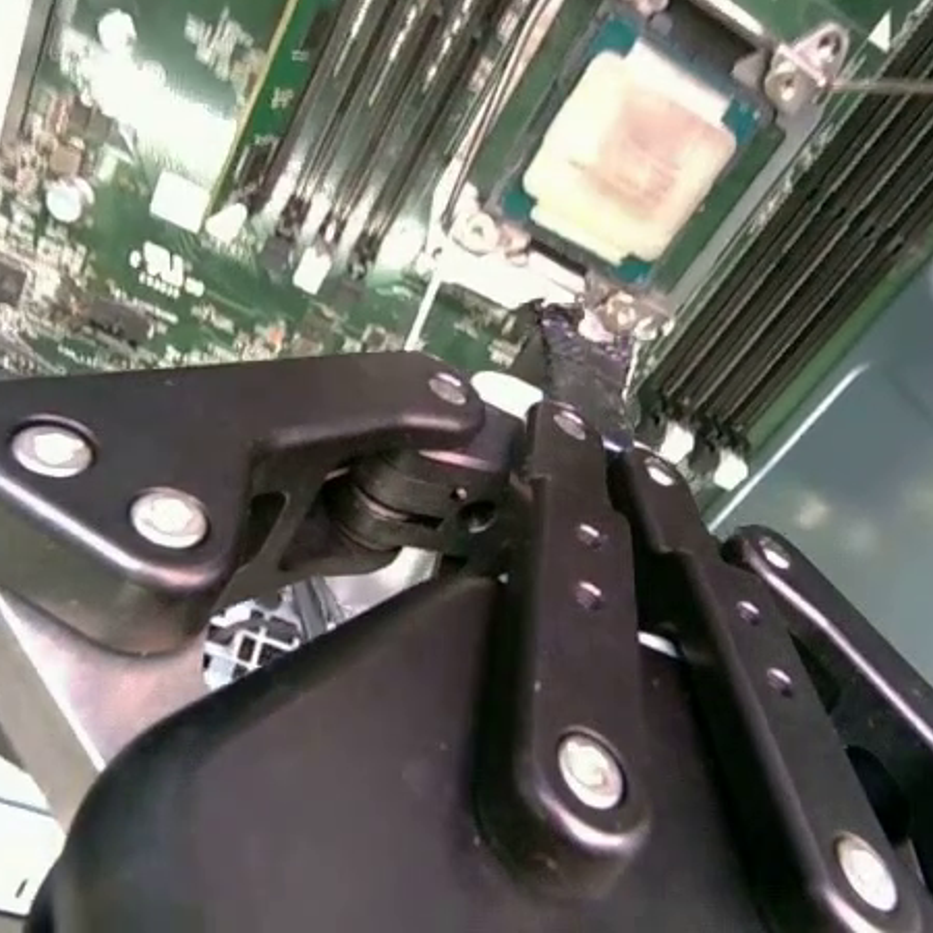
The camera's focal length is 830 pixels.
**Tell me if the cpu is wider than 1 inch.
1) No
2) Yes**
2)

